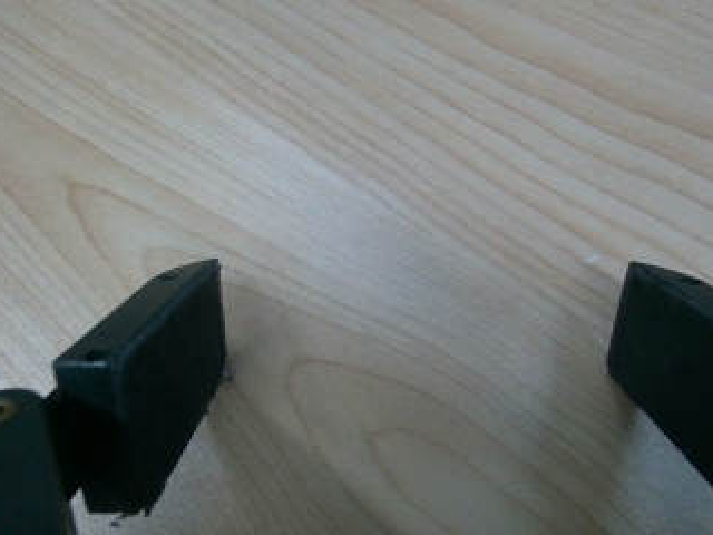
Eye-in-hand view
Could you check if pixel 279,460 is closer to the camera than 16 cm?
yes
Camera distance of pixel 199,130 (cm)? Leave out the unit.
13.3
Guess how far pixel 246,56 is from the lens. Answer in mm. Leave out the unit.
146
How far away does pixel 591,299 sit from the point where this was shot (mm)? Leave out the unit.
107
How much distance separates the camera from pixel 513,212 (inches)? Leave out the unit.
4.6
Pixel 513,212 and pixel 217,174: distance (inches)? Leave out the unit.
3.0
